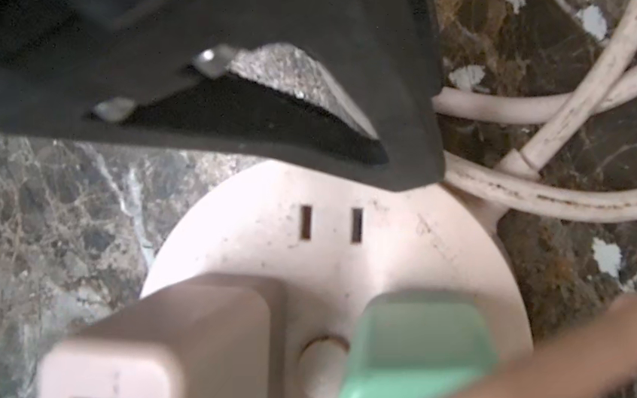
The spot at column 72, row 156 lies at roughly 17.9 centimeters from the camera.
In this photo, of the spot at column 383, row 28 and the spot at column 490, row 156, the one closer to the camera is the spot at column 383, row 28.
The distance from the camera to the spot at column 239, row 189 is 13.1 centimeters.
